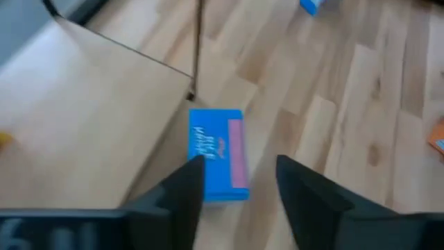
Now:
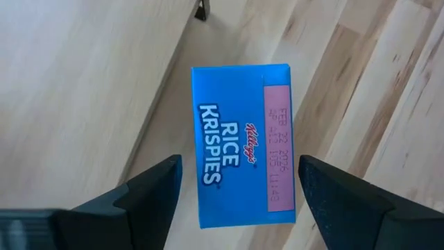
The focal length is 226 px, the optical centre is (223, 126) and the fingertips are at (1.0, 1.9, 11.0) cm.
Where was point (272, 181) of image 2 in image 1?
[235, 170]
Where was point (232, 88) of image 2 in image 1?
[212, 119]
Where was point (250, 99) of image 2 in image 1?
[221, 125]
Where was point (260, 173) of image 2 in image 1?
[227, 165]
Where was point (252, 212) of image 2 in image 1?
[223, 188]
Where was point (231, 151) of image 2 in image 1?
[210, 151]
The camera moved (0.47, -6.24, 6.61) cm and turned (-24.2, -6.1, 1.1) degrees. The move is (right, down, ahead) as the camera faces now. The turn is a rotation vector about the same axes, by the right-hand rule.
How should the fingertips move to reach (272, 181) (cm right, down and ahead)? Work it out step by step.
In image 1: (235, 170)
Lens distortion: small
Corrected for the turn = (235, 170) rotated by (24.2, 6.1, -1.1) degrees = (260, 72)
Disparity in y = 72 - 181 = -109 px
Pixels from centre = 72 - 126 = -54 px
Depth = (focal length * move down - pixels from centre * move ahead) / disparity = (226 * (-6.24) - (-54) * 6.61) / (-109) = (-1410.24 - (-356.94)) / (-109) = -1053.3 / (-109) = 9.7 cm
Right of the camera = (x - centre x) * depth / focal length = (272 - 223) * 9.7 / 226 = 2.1 cm
Down from the camera = (y - centre y) * depth / focal length = (181 - 126) * 9.7 / 226 = 2.4 cm
Offset = (right, down, depth) - fingertips = (2.1, 2.4, 9.7) - (1.0, 1.9, 11.0) = (1.1, 0.5, -1.3) cm
Is that point where the fingertips would close? yes
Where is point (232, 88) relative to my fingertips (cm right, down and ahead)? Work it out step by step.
In image 1: (212, 119)
Lens distortion: small
Corrected for the turn = (212, 119) rotated by (24.2, 6.1, -1.1) degrees = (235, 16)
Disparity in y = 16 - 88 = -72 px
Pixels from centre = 16 - 126 = -110 px
Depth = (focal length * move down - pixels from centre * move ahead) / disparity = (226 * (-6.24) - (-110) * 6.61) / (-72) = (-1410.24 - (-727.1)) / (-72) = -683.14 / (-72) = 9.5 cm
Right of the camera = (x - centre x) * depth / focal length = (232 - 223) * 9.5 / 226 = 0.4 cm
Down from the camera = (y - centre y) * depth / focal length = (88 - 126) * 9.5 / 226 = -1.6 cm
Offset = (right, down, depth) - fingertips = (0.4, -1.6, 9.5) - (1.0, 1.9, 11.0) = (-0.6, -3.5, -1.5) cm
Is that point where the fingertips would close? no
